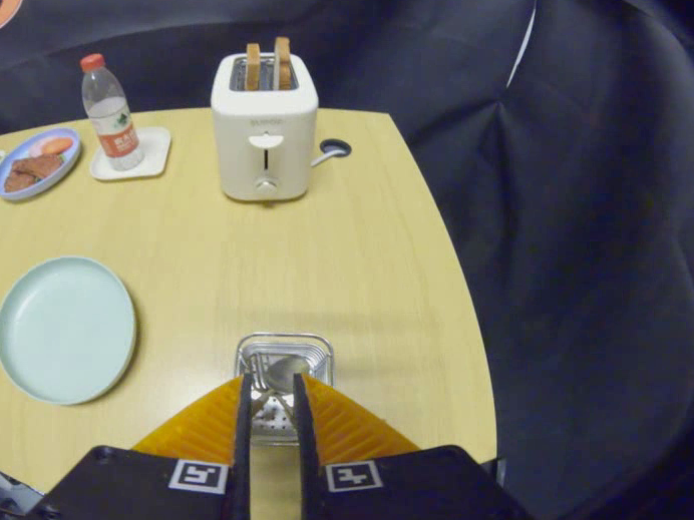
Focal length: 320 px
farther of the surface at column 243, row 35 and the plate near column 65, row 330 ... The surface at column 243, row 35
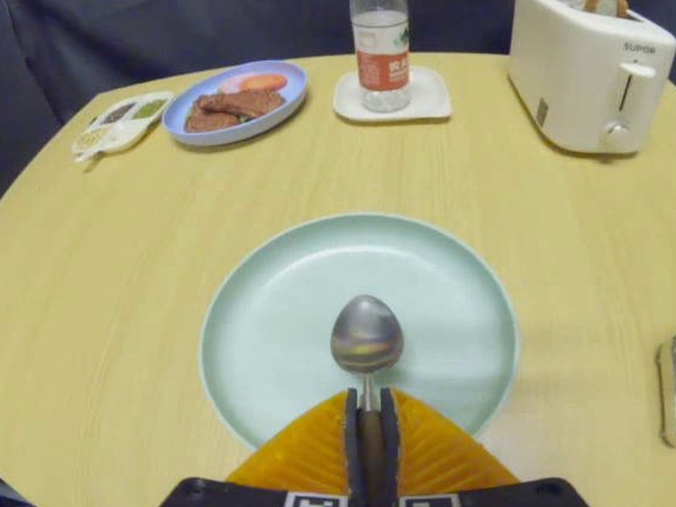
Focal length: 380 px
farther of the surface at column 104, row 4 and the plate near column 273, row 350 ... The surface at column 104, row 4
